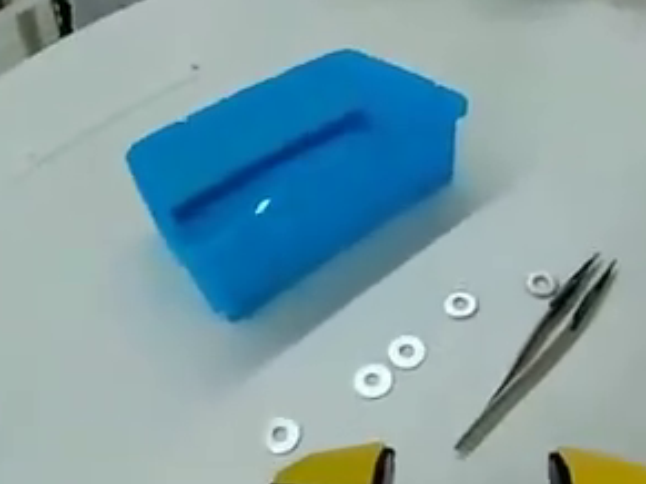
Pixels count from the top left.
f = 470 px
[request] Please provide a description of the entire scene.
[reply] A blue plastic container rests on a pale, smooth surface. Five metal washers lie in a loose row in front of it, with a pair of metal tweezers to the right. Two yellow gripper tips are partly visible at the bottom edge of the photo.
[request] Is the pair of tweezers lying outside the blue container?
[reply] Yes, it is.
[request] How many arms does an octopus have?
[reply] An octopus has eight arms.
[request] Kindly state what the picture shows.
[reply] The picture shows a blue container, several metal washers and a pair of tweezers on a pale surface, with yellow gripper tips at the bottom edge.
[request] If I'm looking through this camera, how far away is the tweezers at 538,351? Use cm.
[reply] The tweezers at 538,351 have a depth from the camera of 18.4cm.
